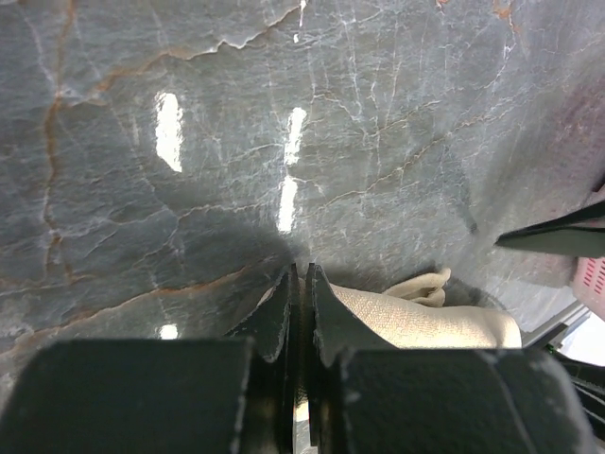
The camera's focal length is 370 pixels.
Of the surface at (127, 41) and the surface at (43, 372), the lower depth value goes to the surface at (43, 372).
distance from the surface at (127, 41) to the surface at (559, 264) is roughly 18.7 inches
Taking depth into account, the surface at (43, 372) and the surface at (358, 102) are 5.1 inches apart.
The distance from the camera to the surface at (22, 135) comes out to 3.3 inches.
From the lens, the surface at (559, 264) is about 16.5 inches away.
